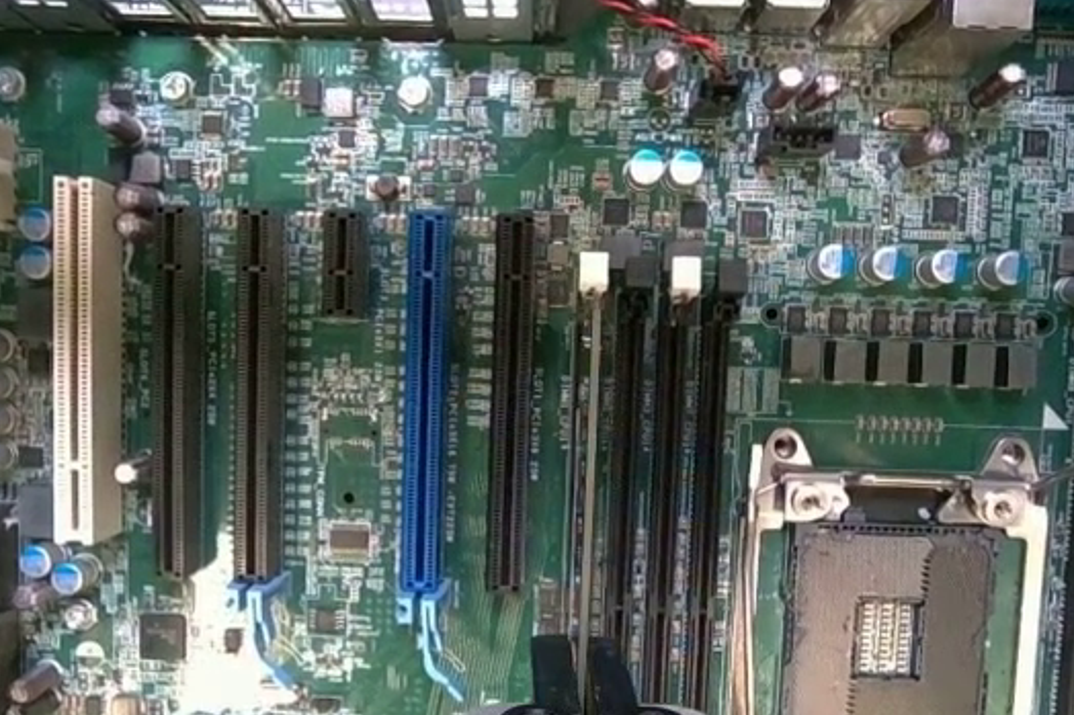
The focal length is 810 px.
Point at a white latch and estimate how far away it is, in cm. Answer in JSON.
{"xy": [593, 275], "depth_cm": 17.9}
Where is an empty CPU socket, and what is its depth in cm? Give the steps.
Location: (886, 634)
Endpoints: (796, 628), (984, 642)
Size in pixels = sqrt((984 - 796)**2 + (642 - 628)**2) = 189 px
Actual size ~ 4.8 cm
Distance = focal length * actual size / size in pixels = 810 * 4.8 / 189 = 20.6 cm
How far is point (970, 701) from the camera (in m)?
0.201
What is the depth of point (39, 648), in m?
0.206
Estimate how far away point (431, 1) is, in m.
0.174
